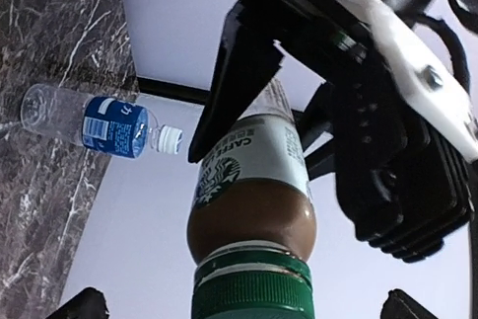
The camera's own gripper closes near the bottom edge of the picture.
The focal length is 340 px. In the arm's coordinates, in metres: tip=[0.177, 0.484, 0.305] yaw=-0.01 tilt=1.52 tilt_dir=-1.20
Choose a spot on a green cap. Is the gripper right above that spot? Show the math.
Green cap: at (254, 310)
Going straight down, the gripper lands at: (243, 312)
Offset right in the image ≈ 0.004 m
Offset up in the image ≈ 0.004 m
Image right, in the arm's axes = (cos(yaw), sin(yaw)) = (cos(-0.01), sin(-0.01)) = (1.000, -0.010)
Image up, in the arm's axes = (-sin(yaw), cos(yaw)) = (0.010, 1.000)
Move = offset right × image right + offset up × image up = 0.004 × (1.000, -0.010) + 0.004 × (0.010, 1.000) = (0.004, 0.004) m
New position = tip + move = (0.177, 0.484) + (0.004, 0.004) = (0.181, 0.488) m
Distance to move = √(0.004² + 0.004²) = 0.006 m
Lined up (within 0.02 m)? 0.006 < 0.02, so yes
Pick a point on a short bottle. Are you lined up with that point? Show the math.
Short bottle: at (111, 125)
Going straight down, the gripper lands at: (243, 312)
Offset right in the image ≈ 0.033 m, after correcting for the viewing angle (in raw pixels, the point is left of the landing spot)
Offset up in the image ≈ -0.265 m, after correcting for the viewing angle (in raw pixels, the point is above the landing spot)
Image right, in the arm's axes = (cos(yaw), sin(yaw)) = (cos(-0.01), sin(-0.01)) = (1.000, -0.010)
Image up, in the arm's axes = (-sin(yaw), cos(yaw)) = (0.010, 1.000)
Move = offset right × image right + offset up × image up = 0.033 × (1.000, -0.010) + (-0.265) × (0.010, 1.000) = (0.030, -0.265) m
New position = tip + move = (0.177, 0.484) + (0.030, -0.265) = (0.207, 0.219) m
Distance to move = √(0.030² + (-0.265)²) = 0.267 m
Lined up (within 0.02 m)? 0.267 ≥ 0.02, so no
